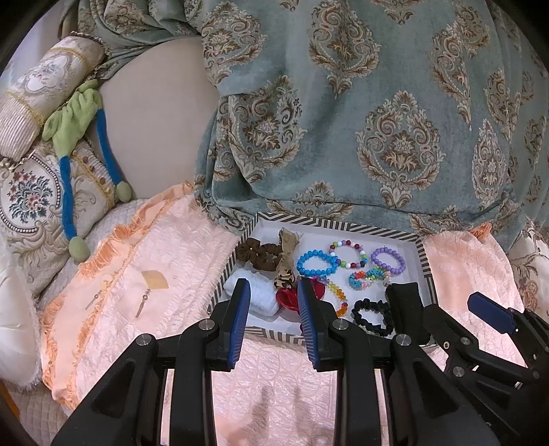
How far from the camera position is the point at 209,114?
45.1 centimetres

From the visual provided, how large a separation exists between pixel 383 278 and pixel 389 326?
0.09 meters

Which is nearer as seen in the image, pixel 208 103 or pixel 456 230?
pixel 456 230

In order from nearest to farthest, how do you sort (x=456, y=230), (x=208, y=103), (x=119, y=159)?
(x=456, y=230) < (x=208, y=103) < (x=119, y=159)

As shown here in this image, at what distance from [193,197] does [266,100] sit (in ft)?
0.93

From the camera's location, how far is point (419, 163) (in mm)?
361

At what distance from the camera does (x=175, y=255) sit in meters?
0.38

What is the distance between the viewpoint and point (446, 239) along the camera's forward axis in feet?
1.12

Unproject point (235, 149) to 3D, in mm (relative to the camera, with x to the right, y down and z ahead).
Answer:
(-81, -164, 401)

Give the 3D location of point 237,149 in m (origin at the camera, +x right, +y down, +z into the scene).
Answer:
(-0.076, -0.164, 0.400)

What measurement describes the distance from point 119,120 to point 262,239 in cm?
62.8

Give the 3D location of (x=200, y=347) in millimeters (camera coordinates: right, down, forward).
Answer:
(-27, 42, 64)

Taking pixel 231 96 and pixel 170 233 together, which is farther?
pixel 170 233

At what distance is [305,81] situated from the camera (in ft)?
1.11

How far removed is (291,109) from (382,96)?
7.96 inches

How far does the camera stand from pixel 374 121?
36.1cm

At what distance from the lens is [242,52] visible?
330mm

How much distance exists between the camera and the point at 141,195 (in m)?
0.64

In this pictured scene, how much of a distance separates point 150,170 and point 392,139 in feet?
2.23

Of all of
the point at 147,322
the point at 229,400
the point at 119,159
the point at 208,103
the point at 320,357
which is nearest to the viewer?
the point at 320,357

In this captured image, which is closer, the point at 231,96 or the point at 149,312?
the point at 149,312

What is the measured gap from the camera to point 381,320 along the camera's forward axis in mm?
260

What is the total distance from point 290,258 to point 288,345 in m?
0.13
